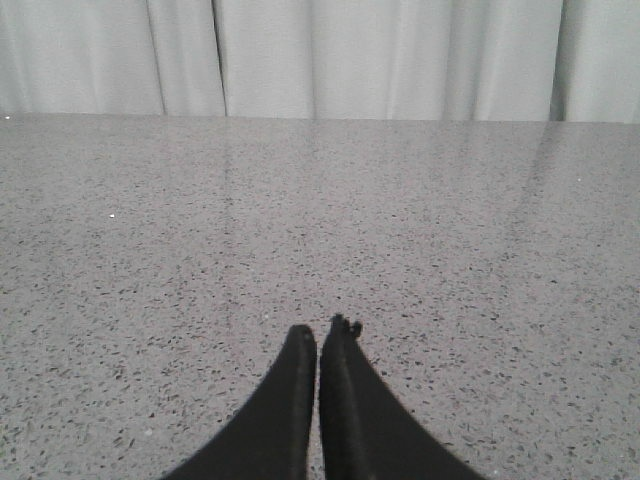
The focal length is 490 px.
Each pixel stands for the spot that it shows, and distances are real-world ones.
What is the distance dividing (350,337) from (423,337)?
0.485 feet

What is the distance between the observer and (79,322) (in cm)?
24.6

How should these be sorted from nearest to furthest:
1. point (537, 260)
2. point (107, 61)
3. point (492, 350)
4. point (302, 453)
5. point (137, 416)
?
point (302, 453) < point (137, 416) < point (492, 350) < point (537, 260) < point (107, 61)

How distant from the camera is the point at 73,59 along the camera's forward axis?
0.53 m

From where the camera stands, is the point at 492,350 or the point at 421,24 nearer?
the point at 492,350

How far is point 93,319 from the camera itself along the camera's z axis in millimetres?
248

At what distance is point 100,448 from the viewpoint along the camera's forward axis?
0.598 ft

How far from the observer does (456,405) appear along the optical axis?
0.20 m

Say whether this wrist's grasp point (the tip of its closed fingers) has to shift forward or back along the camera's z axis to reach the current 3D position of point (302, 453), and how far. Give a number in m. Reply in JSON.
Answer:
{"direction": "back", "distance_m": 0.050}

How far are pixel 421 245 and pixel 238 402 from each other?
0.17 m

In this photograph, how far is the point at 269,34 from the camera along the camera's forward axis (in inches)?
21.06

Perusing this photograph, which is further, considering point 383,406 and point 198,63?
point 198,63

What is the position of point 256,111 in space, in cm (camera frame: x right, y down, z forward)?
(-7.5, -12.7, 57.5)

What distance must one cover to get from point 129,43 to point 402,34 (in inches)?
11.54

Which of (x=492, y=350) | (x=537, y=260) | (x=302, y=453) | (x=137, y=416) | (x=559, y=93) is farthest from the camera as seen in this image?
(x=559, y=93)

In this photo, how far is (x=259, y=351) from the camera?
0.757 ft

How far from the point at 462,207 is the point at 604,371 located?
6.87 inches

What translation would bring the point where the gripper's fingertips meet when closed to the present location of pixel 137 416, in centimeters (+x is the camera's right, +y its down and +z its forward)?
(-7.2, 4.4, 8.0)

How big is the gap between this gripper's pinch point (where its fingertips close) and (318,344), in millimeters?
99

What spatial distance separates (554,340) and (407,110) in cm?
39.1

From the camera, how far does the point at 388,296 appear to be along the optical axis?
272 mm

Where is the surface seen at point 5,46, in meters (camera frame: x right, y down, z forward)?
(-0.333, -0.184, 0.526)

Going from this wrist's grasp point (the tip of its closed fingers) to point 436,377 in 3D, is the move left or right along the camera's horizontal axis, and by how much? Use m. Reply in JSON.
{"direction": "right", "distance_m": 0.052}

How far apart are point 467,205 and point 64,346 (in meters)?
0.29

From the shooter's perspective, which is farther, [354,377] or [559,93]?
[559,93]

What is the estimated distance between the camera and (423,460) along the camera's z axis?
0.07 m

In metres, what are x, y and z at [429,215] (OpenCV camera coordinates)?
(0.081, -0.003, 0.366)
